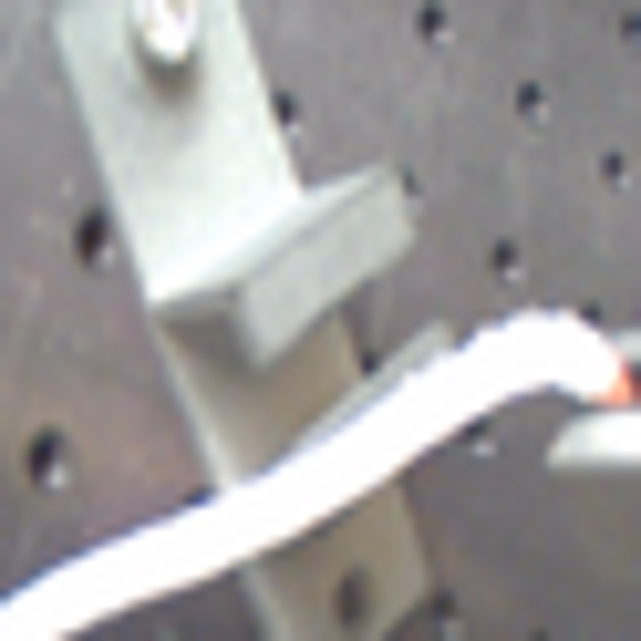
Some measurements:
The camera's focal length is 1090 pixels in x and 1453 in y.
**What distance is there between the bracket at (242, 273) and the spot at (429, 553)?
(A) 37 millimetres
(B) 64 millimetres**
(B)

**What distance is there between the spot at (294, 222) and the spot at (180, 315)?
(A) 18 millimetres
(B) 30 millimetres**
(A)

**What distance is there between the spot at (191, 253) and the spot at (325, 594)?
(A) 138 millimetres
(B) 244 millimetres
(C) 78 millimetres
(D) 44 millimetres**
(D)

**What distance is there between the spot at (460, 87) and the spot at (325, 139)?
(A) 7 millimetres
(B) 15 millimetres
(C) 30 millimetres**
(C)

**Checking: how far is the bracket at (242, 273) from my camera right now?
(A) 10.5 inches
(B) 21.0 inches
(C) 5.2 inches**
(C)

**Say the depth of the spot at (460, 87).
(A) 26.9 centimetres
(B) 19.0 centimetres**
(B)

